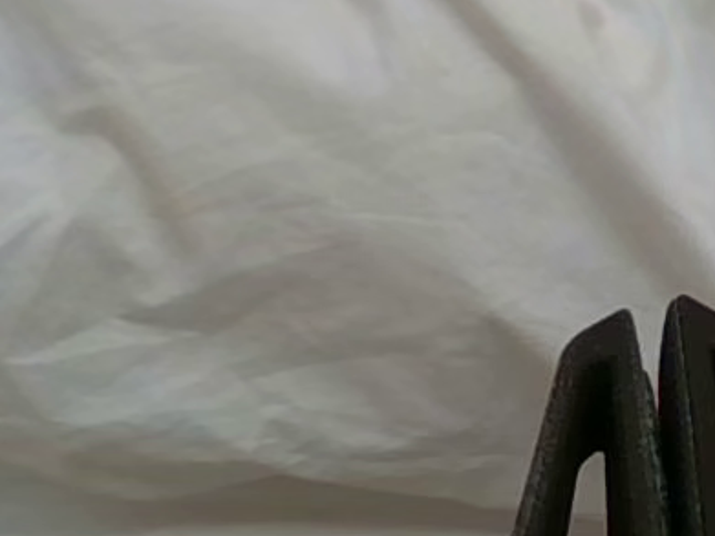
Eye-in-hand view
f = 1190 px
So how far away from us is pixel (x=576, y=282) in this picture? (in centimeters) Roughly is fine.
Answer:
Maybe 43 centimeters.
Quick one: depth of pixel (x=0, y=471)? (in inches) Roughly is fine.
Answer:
Roughly 23 inches.
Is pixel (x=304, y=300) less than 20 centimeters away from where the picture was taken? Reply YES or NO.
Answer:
NO
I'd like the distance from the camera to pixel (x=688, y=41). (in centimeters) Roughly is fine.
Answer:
Approximately 43 centimeters.
